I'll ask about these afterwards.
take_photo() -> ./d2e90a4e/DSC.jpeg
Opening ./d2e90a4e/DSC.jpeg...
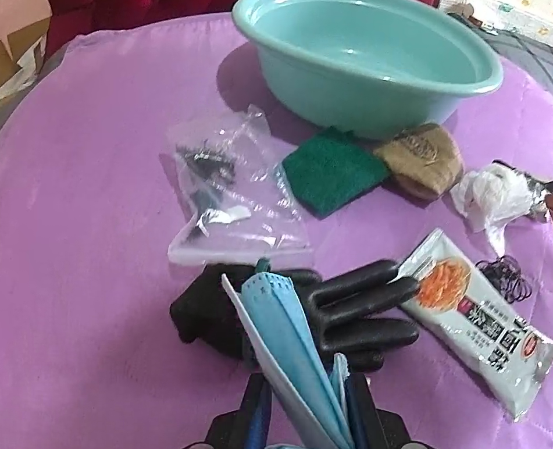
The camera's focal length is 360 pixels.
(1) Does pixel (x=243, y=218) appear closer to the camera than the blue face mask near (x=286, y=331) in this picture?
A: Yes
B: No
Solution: B
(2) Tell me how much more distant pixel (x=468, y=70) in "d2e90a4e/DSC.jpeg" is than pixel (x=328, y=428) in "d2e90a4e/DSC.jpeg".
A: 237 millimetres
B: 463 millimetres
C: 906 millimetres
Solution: A
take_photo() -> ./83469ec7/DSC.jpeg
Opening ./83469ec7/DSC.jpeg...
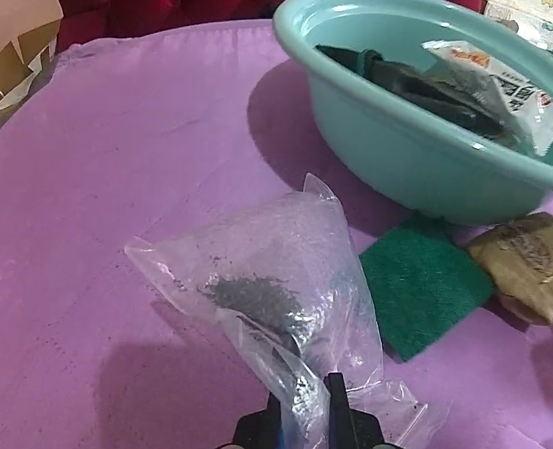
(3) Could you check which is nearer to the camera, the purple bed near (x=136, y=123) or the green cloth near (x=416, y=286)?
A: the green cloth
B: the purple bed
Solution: A
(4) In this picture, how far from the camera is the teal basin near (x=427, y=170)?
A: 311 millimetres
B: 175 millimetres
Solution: B
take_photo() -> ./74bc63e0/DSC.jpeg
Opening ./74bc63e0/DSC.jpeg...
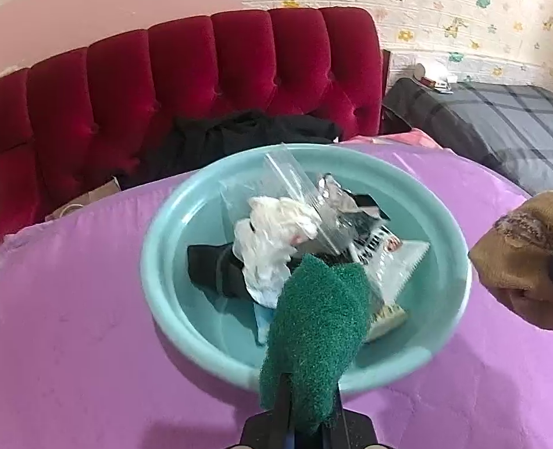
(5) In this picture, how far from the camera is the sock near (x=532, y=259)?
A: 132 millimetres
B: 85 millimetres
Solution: A
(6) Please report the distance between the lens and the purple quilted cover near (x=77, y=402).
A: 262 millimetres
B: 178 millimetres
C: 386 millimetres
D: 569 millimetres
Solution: A
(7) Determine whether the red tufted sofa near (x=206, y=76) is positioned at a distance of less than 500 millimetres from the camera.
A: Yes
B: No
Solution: B
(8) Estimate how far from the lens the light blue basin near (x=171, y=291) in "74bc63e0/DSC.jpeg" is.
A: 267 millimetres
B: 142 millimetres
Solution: A
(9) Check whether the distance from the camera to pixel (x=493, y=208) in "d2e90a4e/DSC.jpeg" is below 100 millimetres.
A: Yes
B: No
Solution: B
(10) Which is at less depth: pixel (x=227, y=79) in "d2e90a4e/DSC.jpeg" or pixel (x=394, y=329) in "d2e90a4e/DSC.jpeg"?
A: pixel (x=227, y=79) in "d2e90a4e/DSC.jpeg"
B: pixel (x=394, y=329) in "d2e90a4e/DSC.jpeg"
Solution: B
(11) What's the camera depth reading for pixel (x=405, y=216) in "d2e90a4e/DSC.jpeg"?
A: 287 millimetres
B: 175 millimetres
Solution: A
